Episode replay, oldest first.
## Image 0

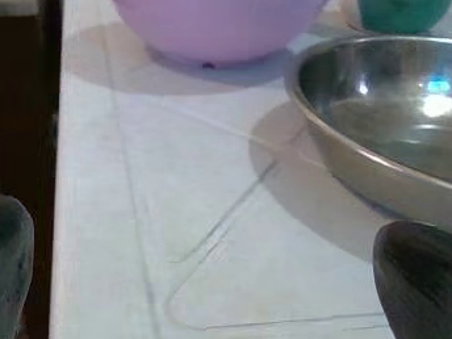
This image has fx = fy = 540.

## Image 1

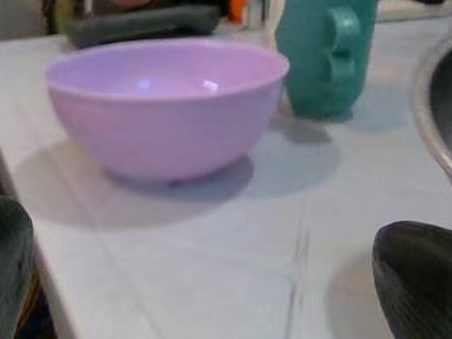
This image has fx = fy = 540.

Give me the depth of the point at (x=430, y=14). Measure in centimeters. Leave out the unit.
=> 82.2
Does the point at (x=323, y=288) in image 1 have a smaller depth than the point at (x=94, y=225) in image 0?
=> No
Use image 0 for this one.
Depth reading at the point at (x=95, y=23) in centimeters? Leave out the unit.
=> 37.7
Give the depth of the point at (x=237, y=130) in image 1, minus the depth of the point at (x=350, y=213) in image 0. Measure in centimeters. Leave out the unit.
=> 7.3
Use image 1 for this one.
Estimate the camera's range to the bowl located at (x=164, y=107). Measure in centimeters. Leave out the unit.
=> 24.7
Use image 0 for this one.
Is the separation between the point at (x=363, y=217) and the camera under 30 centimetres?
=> Yes
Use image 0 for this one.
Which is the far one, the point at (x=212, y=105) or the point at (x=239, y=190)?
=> point at (x=212, y=105)
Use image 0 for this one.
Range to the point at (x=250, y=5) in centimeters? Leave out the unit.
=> 26.7
